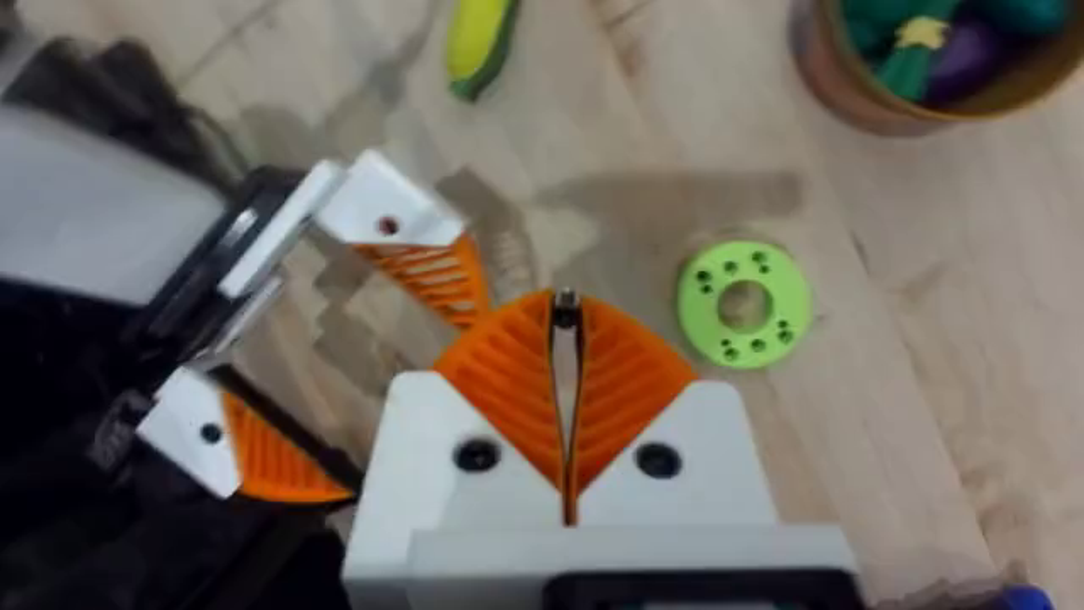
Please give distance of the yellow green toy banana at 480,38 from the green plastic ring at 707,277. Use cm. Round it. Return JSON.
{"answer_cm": 22}
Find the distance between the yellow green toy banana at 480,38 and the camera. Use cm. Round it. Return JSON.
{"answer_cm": 39}
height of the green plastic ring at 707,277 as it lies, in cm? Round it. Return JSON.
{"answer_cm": 2}
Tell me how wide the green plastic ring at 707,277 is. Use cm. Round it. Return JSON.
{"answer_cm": 9}
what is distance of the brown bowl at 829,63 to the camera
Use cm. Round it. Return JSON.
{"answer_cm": 39}
